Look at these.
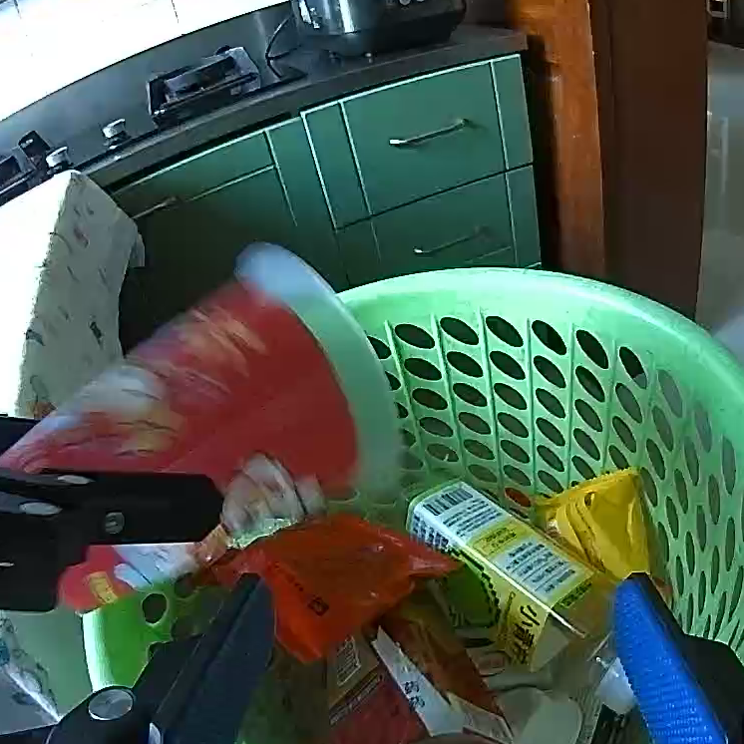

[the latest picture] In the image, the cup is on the left.
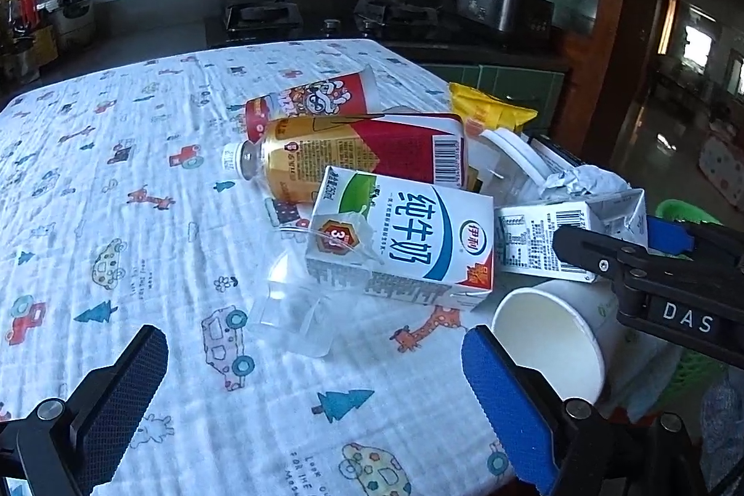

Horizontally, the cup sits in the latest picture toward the right.
